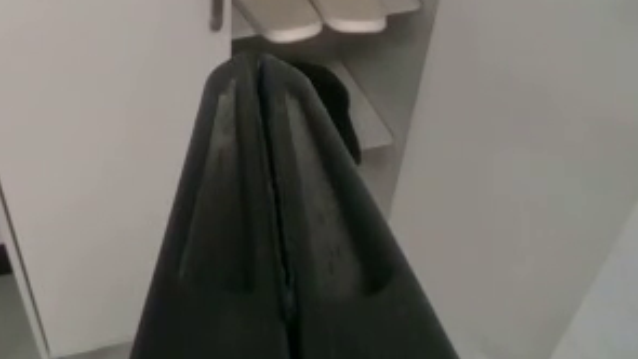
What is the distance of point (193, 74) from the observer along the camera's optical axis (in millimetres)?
667

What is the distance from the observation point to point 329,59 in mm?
1025

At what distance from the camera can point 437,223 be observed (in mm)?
914

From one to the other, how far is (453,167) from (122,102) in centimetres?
38.9

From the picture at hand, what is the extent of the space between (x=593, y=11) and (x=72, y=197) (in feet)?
1.696

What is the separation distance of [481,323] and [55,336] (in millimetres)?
523

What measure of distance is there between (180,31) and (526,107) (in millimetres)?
341

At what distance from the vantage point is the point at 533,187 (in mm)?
771

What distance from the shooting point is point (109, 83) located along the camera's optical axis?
25.18 inches

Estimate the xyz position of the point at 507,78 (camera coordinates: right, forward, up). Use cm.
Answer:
(17.8, 73.3, 10.0)

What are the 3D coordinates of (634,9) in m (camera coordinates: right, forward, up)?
(0.246, 0.606, 0.136)

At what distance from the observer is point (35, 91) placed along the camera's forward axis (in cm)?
61.6

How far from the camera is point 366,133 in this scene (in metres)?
0.945

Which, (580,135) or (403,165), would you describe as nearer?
(580,135)

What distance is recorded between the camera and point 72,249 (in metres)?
0.778

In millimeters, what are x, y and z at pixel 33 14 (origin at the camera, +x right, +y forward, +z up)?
(-238, 561, 137)

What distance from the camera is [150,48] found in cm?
63.0

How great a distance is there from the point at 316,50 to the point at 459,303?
0.381 m

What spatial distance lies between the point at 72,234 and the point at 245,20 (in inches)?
11.79

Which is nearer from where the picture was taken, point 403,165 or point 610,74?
point 610,74
